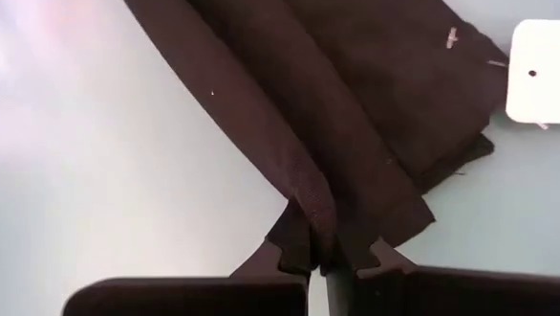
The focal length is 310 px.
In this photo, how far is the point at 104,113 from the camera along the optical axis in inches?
7.61

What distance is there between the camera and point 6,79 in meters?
0.239

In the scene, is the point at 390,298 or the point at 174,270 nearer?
the point at 390,298

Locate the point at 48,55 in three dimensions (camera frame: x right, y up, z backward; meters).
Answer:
(-0.164, 0.073, -0.217)

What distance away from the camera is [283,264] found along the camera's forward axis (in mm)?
62

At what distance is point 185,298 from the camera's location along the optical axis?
0.034 m

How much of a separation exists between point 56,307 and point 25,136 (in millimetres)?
127

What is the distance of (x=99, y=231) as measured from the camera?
195 millimetres

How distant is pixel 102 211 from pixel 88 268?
0.041 metres

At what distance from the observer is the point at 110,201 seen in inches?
7.53

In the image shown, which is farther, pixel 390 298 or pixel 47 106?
pixel 47 106

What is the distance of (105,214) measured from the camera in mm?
193

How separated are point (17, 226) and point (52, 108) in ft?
0.320

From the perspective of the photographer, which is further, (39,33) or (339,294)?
(39,33)

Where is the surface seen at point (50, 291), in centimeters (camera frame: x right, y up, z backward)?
(-16.4, -9.5, -21.7)

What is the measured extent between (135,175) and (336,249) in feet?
0.492

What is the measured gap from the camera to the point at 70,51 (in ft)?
0.680
